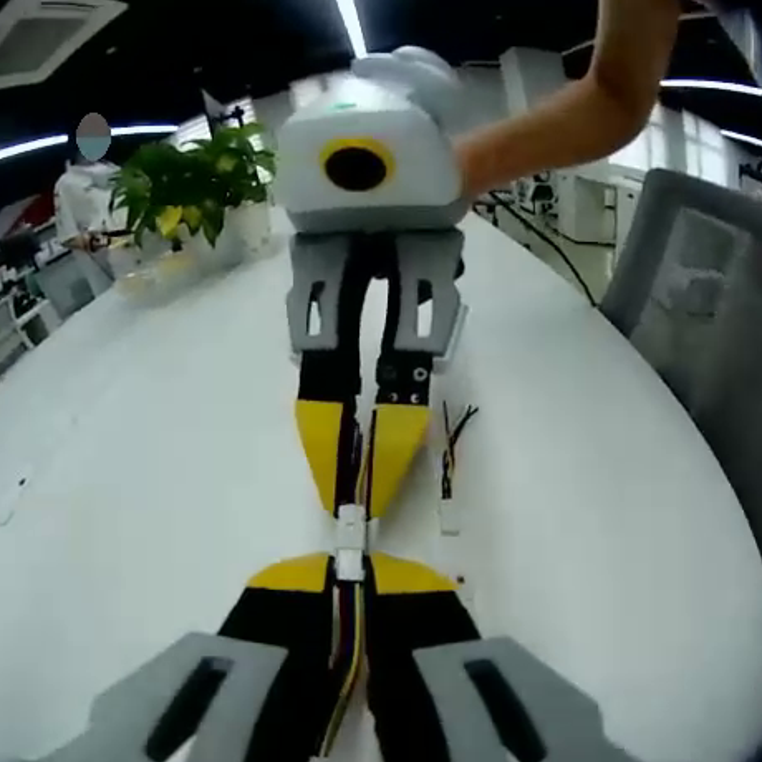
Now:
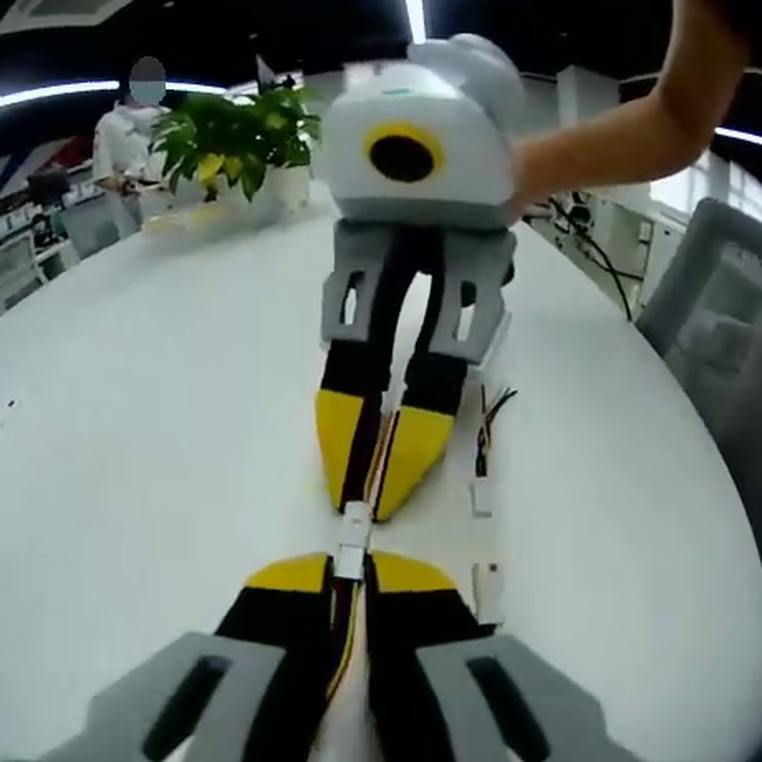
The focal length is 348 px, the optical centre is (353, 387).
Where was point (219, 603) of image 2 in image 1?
hidden
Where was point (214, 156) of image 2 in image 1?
[172, 208]
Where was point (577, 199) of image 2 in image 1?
[538, 179]
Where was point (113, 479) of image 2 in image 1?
[127, 540]
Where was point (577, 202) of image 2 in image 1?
[538, 182]
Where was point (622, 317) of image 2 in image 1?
[584, 302]
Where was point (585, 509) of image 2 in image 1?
[553, 508]
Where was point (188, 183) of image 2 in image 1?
[152, 235]
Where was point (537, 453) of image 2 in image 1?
[502, 462]
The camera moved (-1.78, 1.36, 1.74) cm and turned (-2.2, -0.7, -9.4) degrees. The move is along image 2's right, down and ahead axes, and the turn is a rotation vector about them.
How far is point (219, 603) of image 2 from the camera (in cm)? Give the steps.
Match in image 1: hidden, so can't triangulate
Depth ≈ 10.9 cm
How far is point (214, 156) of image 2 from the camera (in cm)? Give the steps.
Match in image 1: (172, 208)
Lens distortion: too large to triangulate
Depth ≈ 47.4 cm
